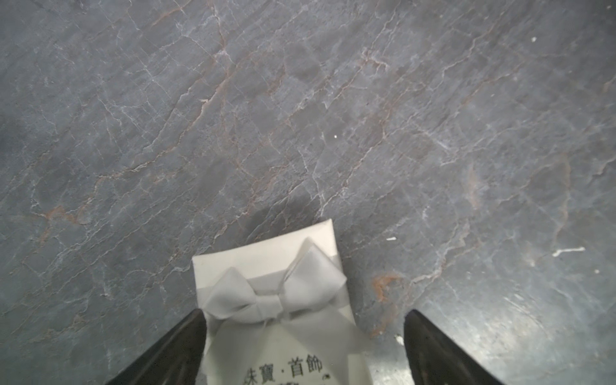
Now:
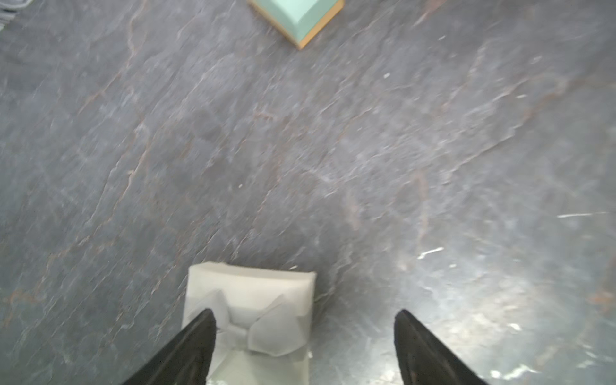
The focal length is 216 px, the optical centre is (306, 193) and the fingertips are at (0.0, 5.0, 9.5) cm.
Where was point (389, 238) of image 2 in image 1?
[517, 225]
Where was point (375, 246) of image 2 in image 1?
[498, 232]
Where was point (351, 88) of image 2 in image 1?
[487, 47]
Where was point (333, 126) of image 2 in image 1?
[460, 87]
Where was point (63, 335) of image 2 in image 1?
[105, 265]
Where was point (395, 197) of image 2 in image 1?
[529, 180]
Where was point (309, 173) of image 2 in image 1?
[423, 135]
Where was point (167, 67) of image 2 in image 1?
out of view
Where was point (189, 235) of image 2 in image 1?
[267, 181]
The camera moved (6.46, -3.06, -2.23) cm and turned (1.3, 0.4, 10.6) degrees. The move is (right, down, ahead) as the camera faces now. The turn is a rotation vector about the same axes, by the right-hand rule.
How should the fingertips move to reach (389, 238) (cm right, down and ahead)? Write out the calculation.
Same point in image 1: (517, 225)
Lens distortion: small
Corrected for the turn = (517, 225) rotated by (-1.3, -0.4, -10.6) degrees = (517, 191)
Disparity in x = 517 − 389 = 128 px
Pixels from centre = 517 − 306 = 211 px
Depth = (focal length × move right − pixels from centre × move ahead) ÷ disparity = (216 × 6.46 − 211 × (-2.23)) ÷ 128 = (1395.36 − (-470.53)) ÷ 128 = 1865.89 ÷ 128 = 14.6 cm
Right of the camera ≈ 5.7 cm
Down from the camera ≈ 2.8 cm
Offset = (right, down, depth) − fingertips = (5.7, 2.8, 14.6) − (0.0, 5.0, 9.5) = (5.7, -2.2, 5.1) cm
If I closed now, would that point be between the fingertips? no
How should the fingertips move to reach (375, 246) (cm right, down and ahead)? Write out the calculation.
Same point in image 1: (498, 232)
Lens distortion: small
Corrected for the turn = (498, 232) rotated by (-1.3, -0.4, -10.6) degrees = (500, 201)
Disparity in x = 500 − 375 = 125 px
Pixels from centre = 500 − 306 = 194 px
Depth = (focal length × move right − pixels from centre × move ahead) ÷ disparity = (216 × 6.46 − 194 × (-2.23)) ÷ 125 = (1395.36 − (-432.62)) ÷ 125 = 1827.98 ÷ 125 = 14.6 cm
Right of the camera ≈ 4.7 cm
Down from the camera ≈ 3.3 cm
Offset = (right, down, depth) − fingertips = (4.7, 3.3, 14.6) − (0.0, 5.0, 9.5) = (4.7, -1.7, 5.1) cm
If I closed now, would that point be between the fingertips? no
